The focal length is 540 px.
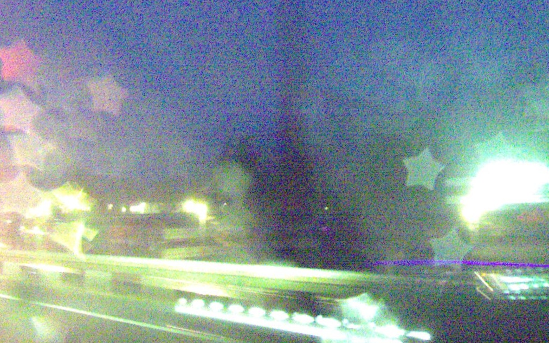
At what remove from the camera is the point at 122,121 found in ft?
10.6

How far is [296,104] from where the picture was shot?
47.6ft

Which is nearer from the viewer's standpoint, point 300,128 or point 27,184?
point 300,128

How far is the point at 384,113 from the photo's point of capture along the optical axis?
18321 millimetres

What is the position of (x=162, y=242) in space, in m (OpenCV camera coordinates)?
(-12.39, 7.65, 59.36)

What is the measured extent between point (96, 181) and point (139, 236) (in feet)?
57.5

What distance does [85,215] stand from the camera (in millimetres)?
45059

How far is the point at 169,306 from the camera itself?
25.3 metres

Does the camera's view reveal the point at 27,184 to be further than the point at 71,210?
Yes

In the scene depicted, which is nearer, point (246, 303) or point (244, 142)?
point (246, 303)

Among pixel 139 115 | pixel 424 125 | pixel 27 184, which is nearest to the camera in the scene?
pixel 139 115

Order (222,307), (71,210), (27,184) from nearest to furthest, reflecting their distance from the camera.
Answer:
(222,307)
(71,210)
(27,184)

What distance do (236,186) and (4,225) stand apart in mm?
27007

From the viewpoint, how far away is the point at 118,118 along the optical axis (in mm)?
3152

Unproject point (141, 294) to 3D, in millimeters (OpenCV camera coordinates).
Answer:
(-7129, 6427, 28616)

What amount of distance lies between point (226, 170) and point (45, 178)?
141 feet

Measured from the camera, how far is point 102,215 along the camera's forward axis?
4425 centimetres

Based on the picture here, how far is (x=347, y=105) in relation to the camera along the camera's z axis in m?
16.7

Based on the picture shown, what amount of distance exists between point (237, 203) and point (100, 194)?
12.3 metres

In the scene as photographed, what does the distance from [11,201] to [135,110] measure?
58.4 meters

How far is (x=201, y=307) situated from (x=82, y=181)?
25.2 m

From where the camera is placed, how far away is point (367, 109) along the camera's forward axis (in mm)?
17522

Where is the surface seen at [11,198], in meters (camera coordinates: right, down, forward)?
(-26.89, 2.69, 54.92)
